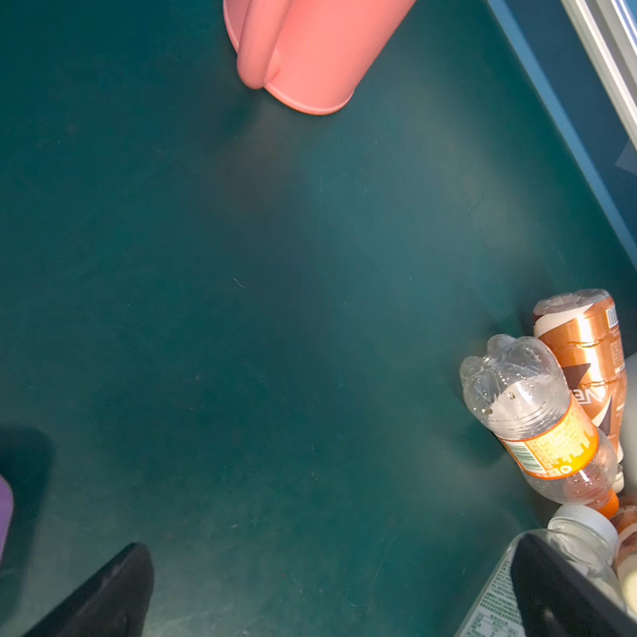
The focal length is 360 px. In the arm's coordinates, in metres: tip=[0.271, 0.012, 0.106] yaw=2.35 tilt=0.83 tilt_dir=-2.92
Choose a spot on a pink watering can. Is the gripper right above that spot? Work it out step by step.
Pink watering can: pixel (311, 49)
Spot straight below the gripper: (228, 494)
Error right in the image ≈ 0.020 m
Error up in the image ≈ 0.214 m
Image right, in the arm's axes = (cos(yaw), sin(yaw)) = (cos(2.35), sin(2.35)) = (-0.703, 0.711)
Image up, in the arm's axes = (-sin(yaw), cos(yaw)) = (-0.711, -0.703)
Move = error right · image right + error up · image up = 0.020 · (-0.703, 0.711) + 0.214 · (-0.711, -0.703) = (-0.166, -0.136) m
Target = tip + move = (0.271, 0.012) + (-0.166, -0.136) = (0.105, -0.124) m
Distance to move = √((-0.166)² + (-0.136)²) = 0.215 m
Lined up (within 0.02 m)? 0.215 ≥ 0.02, so no
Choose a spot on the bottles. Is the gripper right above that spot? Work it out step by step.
Bottles: pixel (538, 425)
Spot straight below the gripper: (228, 494)
Error right in the image ≈ 0.180 m
Error up in the image ≈ 0.030 m
Image right, in the arm's axes = (cos(yaw), sin(yaw)) = (cos(2.35), sin(2.35)) = (-0.703, 0.711)
Image up, in the arm's axes = (-sin(yaw), cos(yaw)) = (-0.711, -0.703)
Move = error right · image right + error up · image up = 0.180 · (-0.703, 0.711) + 0.030 · (-0.711, -0.703) = (-0.148, 0.107) m
Target = tip + move = (0.271, 0.012) + (-0.148, 0.107) = (0.123, 0.119) m
Distance to move = √((-0.148)² + 0.107²) = 0.183 m
Lined up (within 0.02 m)? 0.183 ≥ 0.02, so no
